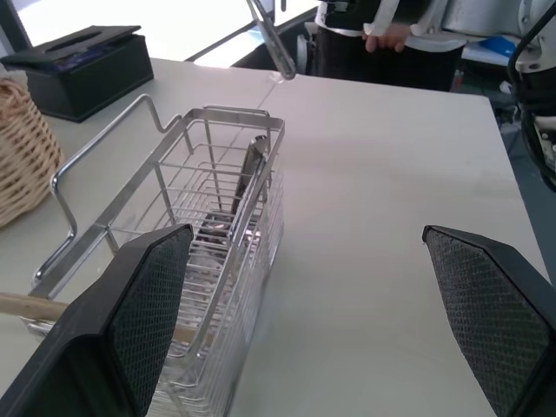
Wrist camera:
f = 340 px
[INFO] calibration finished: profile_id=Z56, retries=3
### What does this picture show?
A robot gripper's two dark jaws are seen over a white table holding a metal wire basket, a black box and a woven basket, with a person and some equipment in the background.

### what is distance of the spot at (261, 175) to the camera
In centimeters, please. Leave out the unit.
22.0

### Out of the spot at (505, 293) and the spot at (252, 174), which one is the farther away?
spot at (252, 174)

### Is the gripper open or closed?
It is open.

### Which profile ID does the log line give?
Z56

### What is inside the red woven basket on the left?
The woven basket on the left is tan, not red, and its contents can't be seen.

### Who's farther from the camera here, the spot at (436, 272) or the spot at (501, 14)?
spot at (501, 14)

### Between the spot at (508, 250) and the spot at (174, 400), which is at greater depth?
spot at (174, 400)

